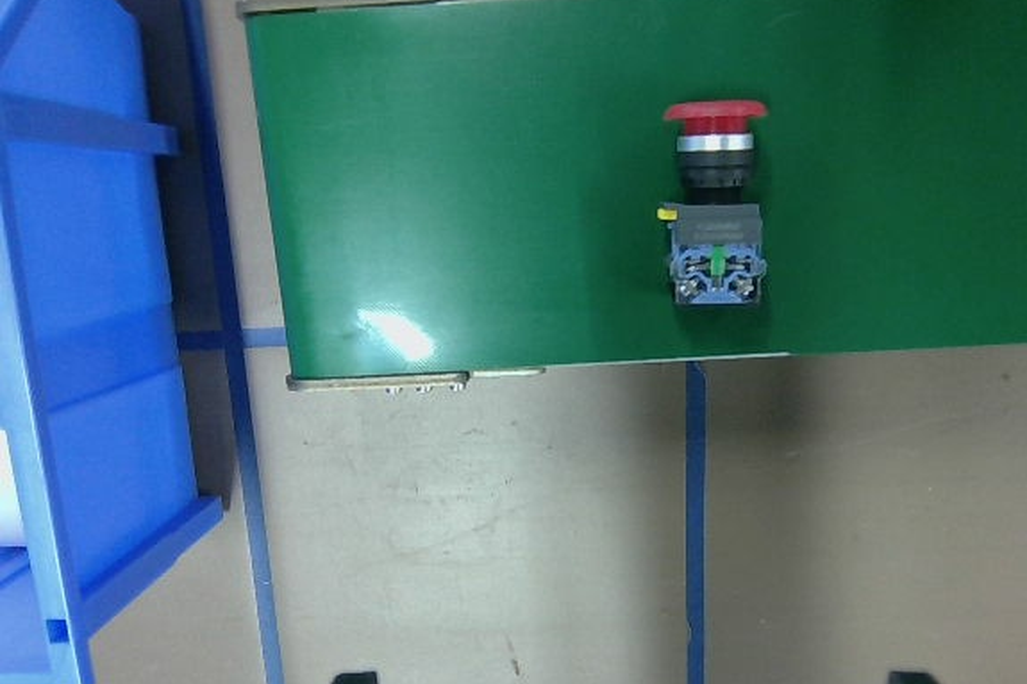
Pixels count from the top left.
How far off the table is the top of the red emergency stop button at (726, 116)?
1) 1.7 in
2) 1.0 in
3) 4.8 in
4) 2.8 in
4
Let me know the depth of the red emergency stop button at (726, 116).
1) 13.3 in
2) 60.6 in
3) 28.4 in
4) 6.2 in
1
